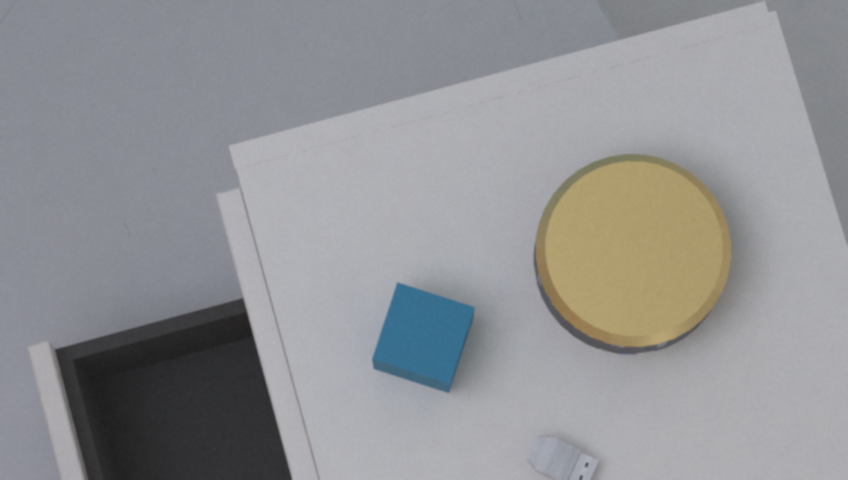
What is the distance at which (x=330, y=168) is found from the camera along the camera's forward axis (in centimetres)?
133.1

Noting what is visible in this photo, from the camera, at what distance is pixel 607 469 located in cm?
130.9

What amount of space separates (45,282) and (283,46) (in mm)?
198

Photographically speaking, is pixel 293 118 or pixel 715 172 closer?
pixel 715 172

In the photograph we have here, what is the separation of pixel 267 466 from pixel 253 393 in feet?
0.141

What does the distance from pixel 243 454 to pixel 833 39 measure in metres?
0.855

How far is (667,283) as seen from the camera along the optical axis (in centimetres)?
128.7

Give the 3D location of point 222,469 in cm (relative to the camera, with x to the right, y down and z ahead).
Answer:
(-11.6, 13.2, 171.4)

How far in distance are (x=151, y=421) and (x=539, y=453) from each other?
18.36 inches

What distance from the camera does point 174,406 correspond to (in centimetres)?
172.0

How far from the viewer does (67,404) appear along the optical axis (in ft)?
5.300

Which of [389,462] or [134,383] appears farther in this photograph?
[134,383]

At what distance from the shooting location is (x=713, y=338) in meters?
1.318

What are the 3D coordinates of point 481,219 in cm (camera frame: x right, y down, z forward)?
(2.6, -0.9, 132.7)

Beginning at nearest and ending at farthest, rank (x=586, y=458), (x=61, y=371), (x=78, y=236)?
(x=586, y=458) < (x=61, y=371) < (x=78, y=236)

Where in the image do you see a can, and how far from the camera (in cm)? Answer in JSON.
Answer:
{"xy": [631, 254], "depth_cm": 128.9}

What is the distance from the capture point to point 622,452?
1.310m

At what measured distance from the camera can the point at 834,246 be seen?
132.5 centimetres
